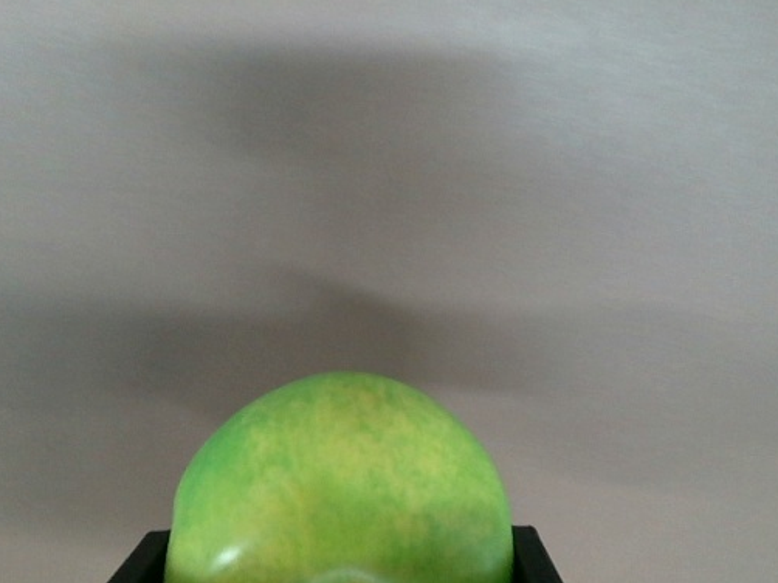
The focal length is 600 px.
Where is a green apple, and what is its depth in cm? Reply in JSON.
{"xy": [341, 540], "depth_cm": 11.2}
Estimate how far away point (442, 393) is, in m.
0.258
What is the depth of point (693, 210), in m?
0.220
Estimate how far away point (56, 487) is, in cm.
29.9
